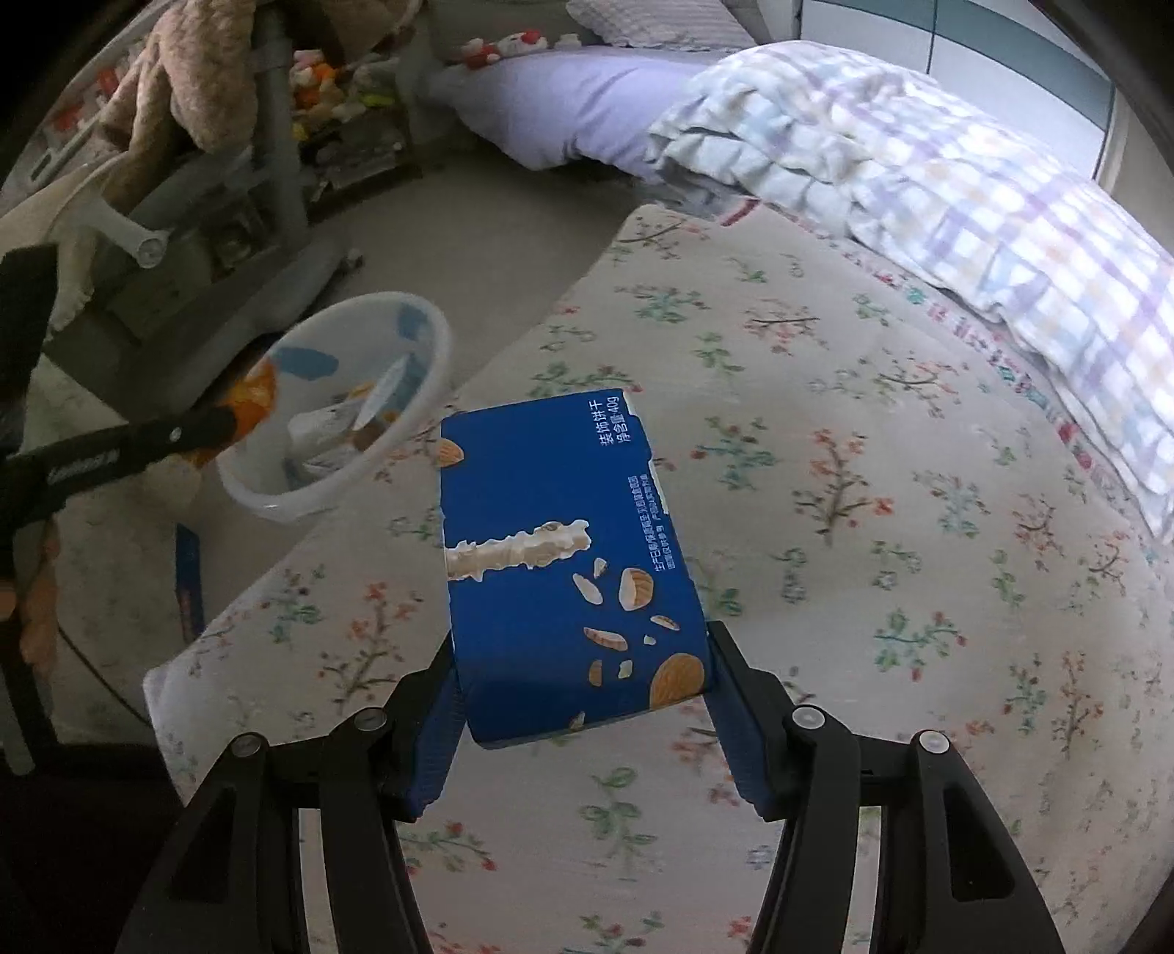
[request] Grasp planning: width of the blue packet in centimetres? No need to be exact.
[reply] 6 centimetres
[request] Depth estimate for the floral bedspread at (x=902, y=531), please. [centimetres] No need to be exact.
[reply] 17 centimetres
